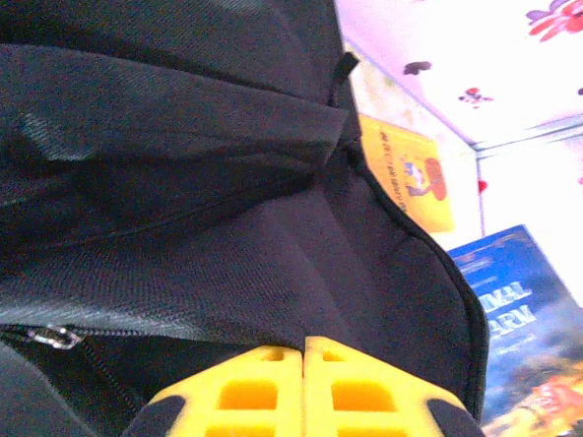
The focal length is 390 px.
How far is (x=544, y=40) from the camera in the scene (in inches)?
19.38

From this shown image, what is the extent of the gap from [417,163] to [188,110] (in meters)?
0.45

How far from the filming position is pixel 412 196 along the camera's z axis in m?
0.50

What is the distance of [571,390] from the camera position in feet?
0.89

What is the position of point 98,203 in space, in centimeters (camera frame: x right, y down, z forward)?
(-5.5, -0.4, 11.1)

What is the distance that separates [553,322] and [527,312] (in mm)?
20

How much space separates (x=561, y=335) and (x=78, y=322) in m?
0.33

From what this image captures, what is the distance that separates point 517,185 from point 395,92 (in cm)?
36.6

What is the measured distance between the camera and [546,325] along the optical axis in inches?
11.53

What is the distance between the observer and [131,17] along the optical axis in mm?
124

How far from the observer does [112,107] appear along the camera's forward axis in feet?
0.37

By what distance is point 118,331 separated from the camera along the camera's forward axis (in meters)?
0.09

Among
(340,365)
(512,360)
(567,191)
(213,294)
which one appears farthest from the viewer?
(567,191)

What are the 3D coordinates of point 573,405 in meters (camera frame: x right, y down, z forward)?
(0.197, 0.131, 0.266)

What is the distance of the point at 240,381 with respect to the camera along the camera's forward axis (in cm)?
7.2

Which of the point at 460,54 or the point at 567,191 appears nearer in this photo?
the point at 460,54

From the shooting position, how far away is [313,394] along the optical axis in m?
0.07

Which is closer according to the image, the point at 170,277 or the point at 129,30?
the point at 170,277

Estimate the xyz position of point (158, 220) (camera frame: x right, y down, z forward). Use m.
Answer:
(-0.042, 0.001, 0.123)

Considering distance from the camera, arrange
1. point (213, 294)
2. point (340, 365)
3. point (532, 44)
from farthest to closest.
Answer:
point (532, 44) > point (213, 294) > point (340, 365)

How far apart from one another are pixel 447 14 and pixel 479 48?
0.09 meters

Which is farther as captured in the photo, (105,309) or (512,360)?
(512,360)

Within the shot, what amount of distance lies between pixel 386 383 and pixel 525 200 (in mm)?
783
